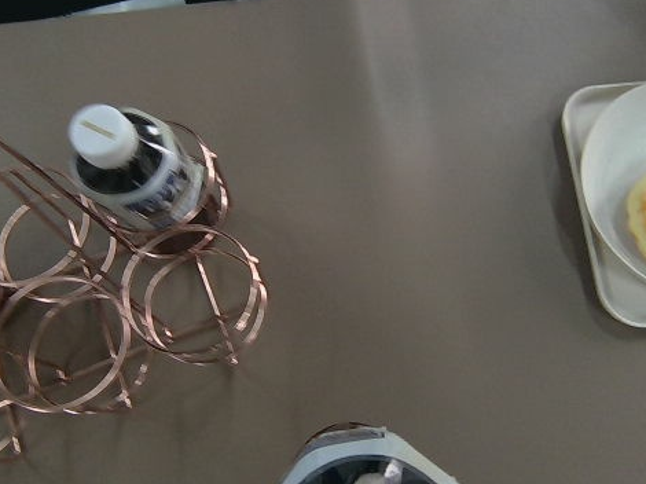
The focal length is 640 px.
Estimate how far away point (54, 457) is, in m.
0.487
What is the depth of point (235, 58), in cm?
59.0
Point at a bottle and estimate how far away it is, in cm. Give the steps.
Pixel: (129, 164)
Edges: (100, 203), (165, 124)
Apparent size = sqrt((165 - 100)^2 + (203 - 124)^2) = 102 px
True size: about 5.8 cm
Distance = focal length * true size / apparent size = 640 * 5.8 / 102 = 36.4 cm
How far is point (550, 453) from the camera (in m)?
0.494
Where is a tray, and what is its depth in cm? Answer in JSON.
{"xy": [631, 299], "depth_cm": 52.7}
